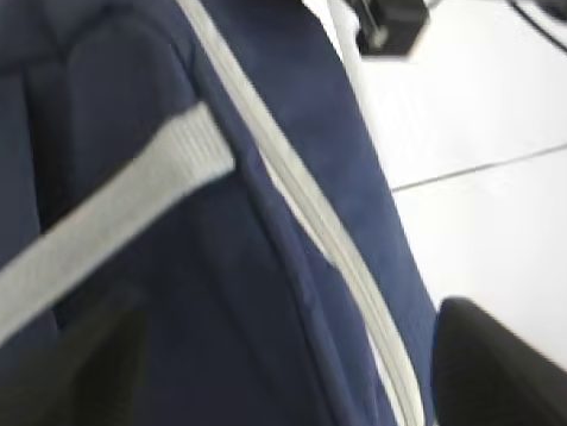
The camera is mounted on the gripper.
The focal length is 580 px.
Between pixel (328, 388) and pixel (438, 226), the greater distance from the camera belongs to pixel (438, 226).
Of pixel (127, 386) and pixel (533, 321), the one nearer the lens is pixel (127, 386).
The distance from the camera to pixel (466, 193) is 77.3 cm.
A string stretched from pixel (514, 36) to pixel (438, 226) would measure 25.7 cm.
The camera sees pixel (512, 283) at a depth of 77.0 cm.
